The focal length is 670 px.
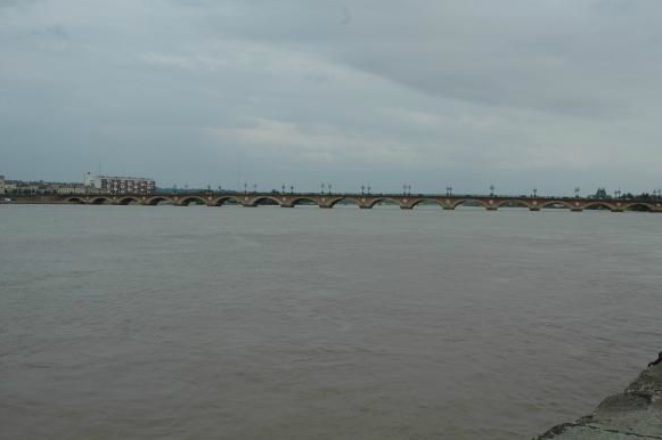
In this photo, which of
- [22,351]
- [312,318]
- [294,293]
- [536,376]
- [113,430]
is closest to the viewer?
[113,430]

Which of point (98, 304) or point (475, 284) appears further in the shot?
point (475, 284)

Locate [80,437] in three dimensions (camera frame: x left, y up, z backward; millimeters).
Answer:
(2590, -2248, -7018)

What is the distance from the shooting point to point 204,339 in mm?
11988

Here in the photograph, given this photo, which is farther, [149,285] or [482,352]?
[149,285]

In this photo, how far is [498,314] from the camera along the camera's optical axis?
47.3 feet

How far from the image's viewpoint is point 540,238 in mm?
48139

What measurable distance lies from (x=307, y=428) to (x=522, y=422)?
2.33 meters

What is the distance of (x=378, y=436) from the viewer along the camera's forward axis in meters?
6.90

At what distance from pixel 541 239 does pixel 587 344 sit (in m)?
37.0

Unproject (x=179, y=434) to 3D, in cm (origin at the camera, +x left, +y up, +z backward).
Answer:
(157, -224, -702)

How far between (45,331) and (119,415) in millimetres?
6031

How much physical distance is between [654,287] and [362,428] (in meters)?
15.4

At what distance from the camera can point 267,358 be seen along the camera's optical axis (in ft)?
34.0

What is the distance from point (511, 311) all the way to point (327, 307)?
419cm

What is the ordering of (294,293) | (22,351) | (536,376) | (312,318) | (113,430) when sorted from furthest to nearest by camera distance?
(294,293)
(312,318)
(22,351)
(536,376)
(113,430)

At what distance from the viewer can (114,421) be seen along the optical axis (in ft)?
24.6

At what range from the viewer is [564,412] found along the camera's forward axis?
7499 millimetres

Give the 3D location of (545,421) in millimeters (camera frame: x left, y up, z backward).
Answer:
(-2322, -2181, -7163)

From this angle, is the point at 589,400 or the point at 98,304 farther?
the point at 98,304

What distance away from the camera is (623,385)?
27.9 feet

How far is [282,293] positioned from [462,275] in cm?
740

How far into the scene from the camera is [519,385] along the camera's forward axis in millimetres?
8616
